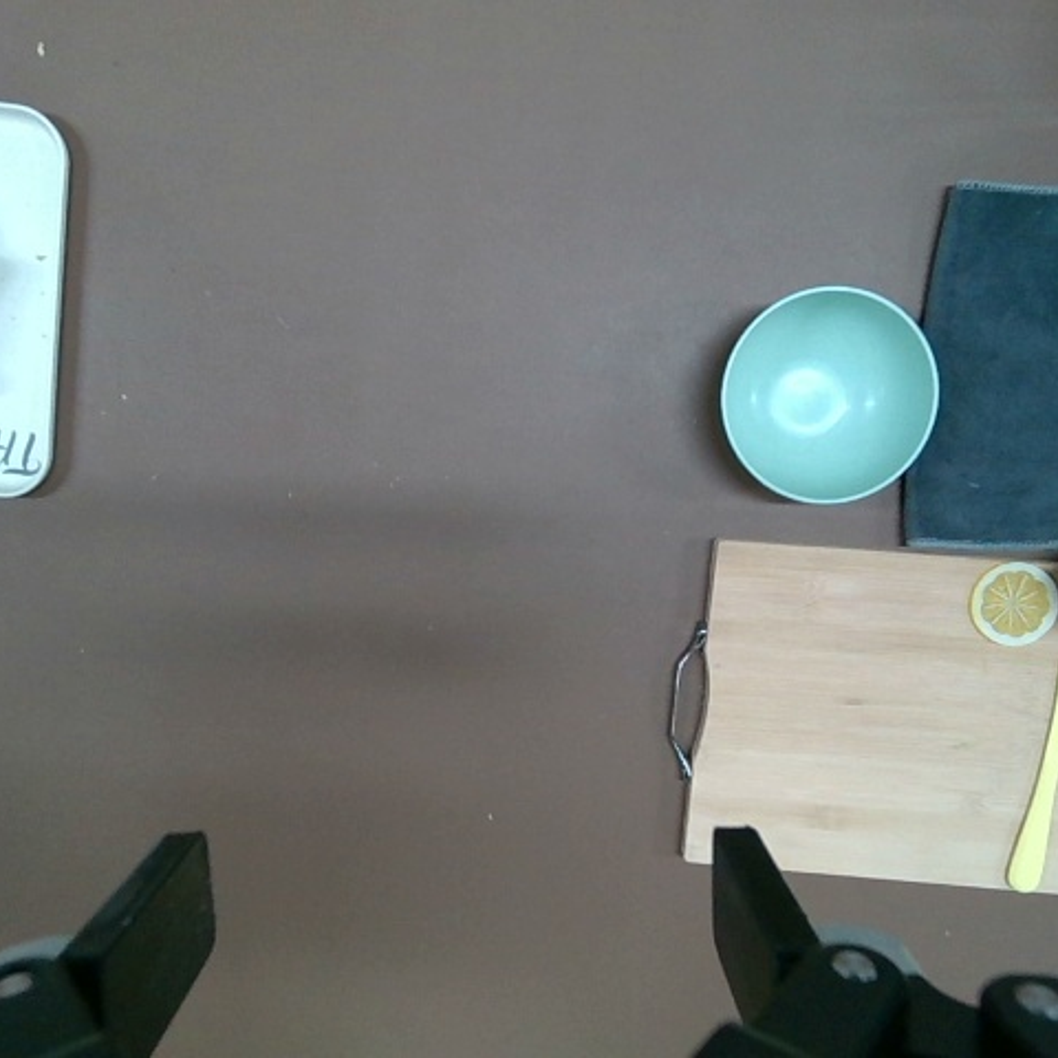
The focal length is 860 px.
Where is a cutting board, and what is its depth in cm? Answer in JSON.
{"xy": [871, 732], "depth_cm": 59.5}
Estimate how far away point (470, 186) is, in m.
0.57
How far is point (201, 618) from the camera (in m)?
0.62
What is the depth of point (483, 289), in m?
0.58
